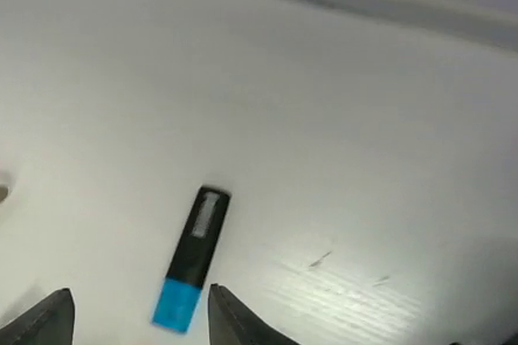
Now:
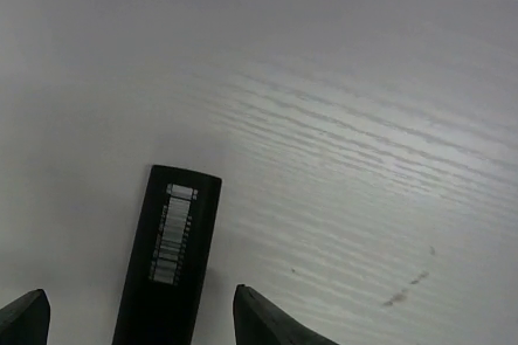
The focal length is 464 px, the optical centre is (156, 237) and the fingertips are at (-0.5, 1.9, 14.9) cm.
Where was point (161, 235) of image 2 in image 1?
[199, 215]
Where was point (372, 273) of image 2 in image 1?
[302, 249]
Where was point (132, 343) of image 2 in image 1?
[179, 264]
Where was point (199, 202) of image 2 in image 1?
[219, 202]
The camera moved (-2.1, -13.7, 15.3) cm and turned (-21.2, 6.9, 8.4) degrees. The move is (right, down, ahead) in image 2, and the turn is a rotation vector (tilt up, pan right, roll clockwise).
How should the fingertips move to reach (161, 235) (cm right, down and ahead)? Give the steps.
Same point in image 1: (199, 215)
Lens distortion: small
With the camera's turn undone = (199, 215) rotated by (21.2, -6.9, -8.4) degrees = (126, 30)
Parallax in y = 30 − 235 = -205 px
Pixels from centre = 30 − 237 = -207 px
Depth = (focal length × move down − pixels from centre × move ahead) ÷ parallax = (464 × (-13.7) − (-207) × 15.3) ÷ (-205) = (-6356.8 − (-3167.1)) ÷ (-205) = -3189.7 ÷ (-205) = 15.6 cm
Right of the camera = (x − centre x) × depth ÷ focal length = (161 − 156) × 15.6 ÷ 464 = 0.2 cm
Down from the camera = (y − centre y) × depth ÷ focal length = (235 − 237) × 15.6 ÷ 464 = -0.1 cm
Offset = (right, down, depth) − fingertips = (0.2, -0.1, 15.6) − (-0.5, 1.9, 14.9) = (0.7, -2.0, 0.7) cm
Would the fingertips close on that exact spot? no
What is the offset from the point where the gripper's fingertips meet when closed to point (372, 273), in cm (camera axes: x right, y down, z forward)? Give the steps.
Same point in image 1: (302, 249)
Lens distortion: small
With the camera's turn undone = (302, 249) rotated by (21.2, -6.9, -8.4) degrees = (237, 55)
Parallax in y = 55 − 273 = -218 px
Pixels from centre = 55 − 237 = -182 px
Depth = (focal length × move down − pixels from centre × move ahead) ÷ parallax = (464 × (-13.7) − (-182) × 15.3) ÷ (-218) = (-6356.8 − (-2784.6)) ÷ (-218) = -3572.2 ÷ (-218) = 16.4 cm
Right of the camera = (x − centre x) × depth ÷ focal length = (372 − 156) × 16.4 ÷ 464 = 7.6 cm
Down from the camera = (y − centre y) × depth ÷ focal length = (273 − 237) × 16.4 ÷ 464 = 1.3 cm
Offset = (right, down, depth) − fingertips = (7.6, 1.3, 16.4) − (-0.5, 1.9, 14.9) = (8.1, -0.6, 1.5) cm
Would the fingertips close on that exact spot? no
